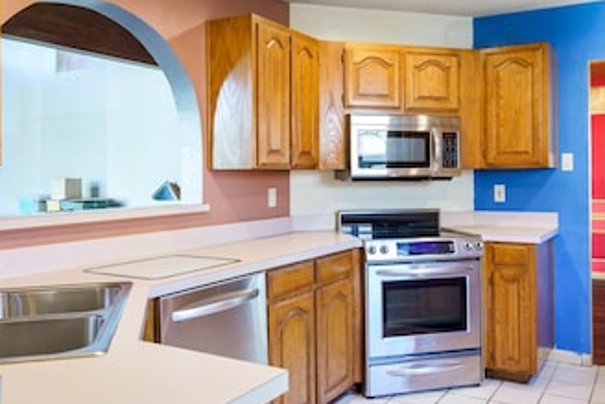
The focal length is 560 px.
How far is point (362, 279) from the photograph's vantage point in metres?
3.16

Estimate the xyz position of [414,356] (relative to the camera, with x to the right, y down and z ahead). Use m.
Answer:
(0.64, 0.86, 3.15)

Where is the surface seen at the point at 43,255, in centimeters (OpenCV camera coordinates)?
(-98, 20, 227)

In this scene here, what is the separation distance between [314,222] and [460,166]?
1008mm

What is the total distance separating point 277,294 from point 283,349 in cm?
26

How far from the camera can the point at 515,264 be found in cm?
317

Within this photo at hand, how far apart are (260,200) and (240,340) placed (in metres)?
1.17

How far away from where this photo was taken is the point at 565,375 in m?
3.35

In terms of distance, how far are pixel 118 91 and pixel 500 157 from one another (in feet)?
11.5

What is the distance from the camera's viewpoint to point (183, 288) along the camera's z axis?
2116mm

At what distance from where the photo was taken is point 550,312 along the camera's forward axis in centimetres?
350

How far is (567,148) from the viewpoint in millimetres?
3522

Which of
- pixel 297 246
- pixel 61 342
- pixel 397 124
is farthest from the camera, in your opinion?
pixel 397 124

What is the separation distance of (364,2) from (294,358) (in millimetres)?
2255

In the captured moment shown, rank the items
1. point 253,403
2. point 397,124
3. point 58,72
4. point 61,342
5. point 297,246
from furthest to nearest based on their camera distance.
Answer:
point 58,72, point 397,124, point 297,246, point 61,342, point 253,403

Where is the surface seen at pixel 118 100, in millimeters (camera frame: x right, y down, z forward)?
(-1653, -940, 5264)

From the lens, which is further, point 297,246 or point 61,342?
point 297,246

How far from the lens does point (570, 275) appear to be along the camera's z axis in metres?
3.56

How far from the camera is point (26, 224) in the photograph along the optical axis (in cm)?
220

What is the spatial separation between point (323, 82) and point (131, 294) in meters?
1.90

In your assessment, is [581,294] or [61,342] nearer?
[61,342]

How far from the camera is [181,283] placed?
210 centimetres

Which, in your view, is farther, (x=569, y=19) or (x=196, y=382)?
(x=569, y=19)
